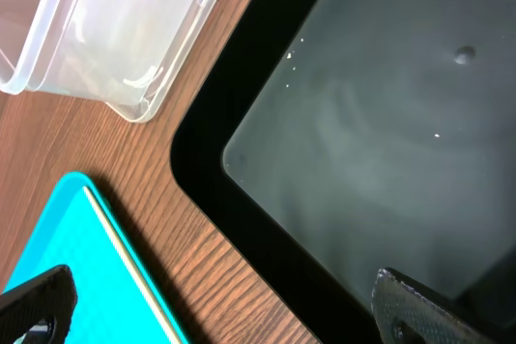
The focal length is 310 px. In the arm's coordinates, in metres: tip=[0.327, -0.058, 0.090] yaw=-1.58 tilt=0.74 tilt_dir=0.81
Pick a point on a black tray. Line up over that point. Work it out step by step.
Black tray: pixel (380, 141)
Where the gripper would land: (320, 238)
Offset right in the picture ≈ 0.032 m
Offset up in the picture ≈ 0.053 m
Picture right, in the arm's axes = (cos(yaw), sin(yaw)) = (cos(-1.58), sin(-1.58)) = (-0.009, -1.000)
Picture up, in the arm's axes = (-sin(yaw), cos(yaw)) = (1.000, -0.009)
Move = offset right × picture right + offset up × picture up = 0.032 × (-0.009, -1.000) + 0.053 × (1.000, -0.009) = (0.053, -0.032) m
Goal = tip + move = (0.327, -0.058) + (0.053, -0.032) = (0.380, -0.090) m
Distance to move = √(0.053² + (-0.032)²) = 0.062 m
Lined up already (within 0.02 m)? 0.062 ≥ 0.02, so no
